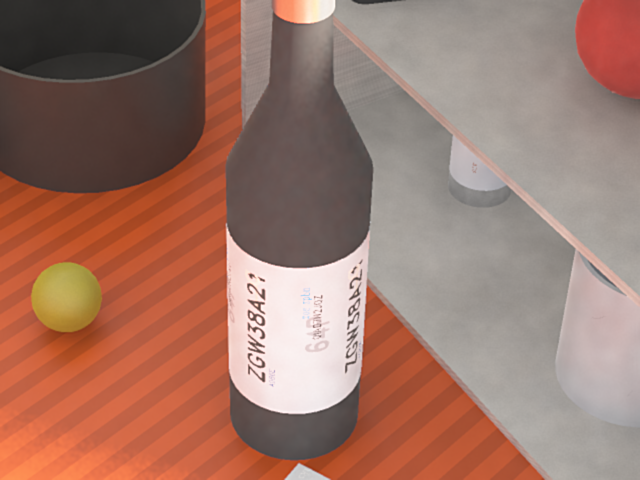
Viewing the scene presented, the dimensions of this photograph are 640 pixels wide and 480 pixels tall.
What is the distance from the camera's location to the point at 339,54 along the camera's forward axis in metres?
1.10

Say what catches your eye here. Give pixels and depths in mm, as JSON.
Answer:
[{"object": "ball", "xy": [66, 297], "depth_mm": 944}]

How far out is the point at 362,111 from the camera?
3.739 feet

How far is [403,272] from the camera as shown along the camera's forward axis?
1012 millimetres

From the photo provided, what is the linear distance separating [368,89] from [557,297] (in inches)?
9.17

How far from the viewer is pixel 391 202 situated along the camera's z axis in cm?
106.4

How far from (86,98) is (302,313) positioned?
0.27m

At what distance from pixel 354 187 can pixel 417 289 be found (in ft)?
0.75

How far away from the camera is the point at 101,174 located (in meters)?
1.06

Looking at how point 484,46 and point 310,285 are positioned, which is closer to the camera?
point 310,285

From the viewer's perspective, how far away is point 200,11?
108.9 centimetres

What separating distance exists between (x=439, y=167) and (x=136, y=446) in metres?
0.32

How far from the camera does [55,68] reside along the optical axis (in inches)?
46.19

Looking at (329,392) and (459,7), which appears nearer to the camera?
(329,392)

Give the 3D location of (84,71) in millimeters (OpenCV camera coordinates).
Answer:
(-176, -126, 1171)

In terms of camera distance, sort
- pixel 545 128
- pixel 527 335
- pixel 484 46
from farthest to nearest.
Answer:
pixel 527 335 > pixel 484 46 > pixel 545 128

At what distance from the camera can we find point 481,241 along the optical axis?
1037 millimetres

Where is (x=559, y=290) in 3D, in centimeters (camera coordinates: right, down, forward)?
(15.3, 3.2, 100.3)
